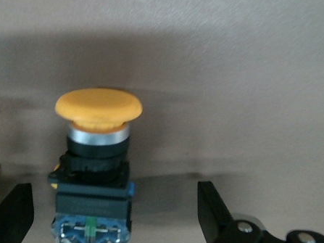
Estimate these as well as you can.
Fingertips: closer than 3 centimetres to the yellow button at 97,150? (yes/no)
No.
